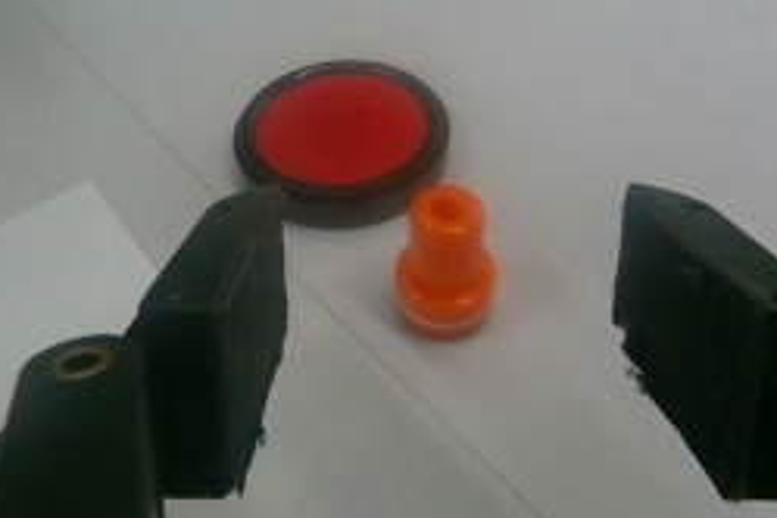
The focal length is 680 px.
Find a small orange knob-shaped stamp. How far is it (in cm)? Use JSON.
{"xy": [444, 273], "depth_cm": 16.4}
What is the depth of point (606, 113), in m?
0.236
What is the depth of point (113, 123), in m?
0.243
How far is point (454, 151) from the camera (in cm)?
22.5
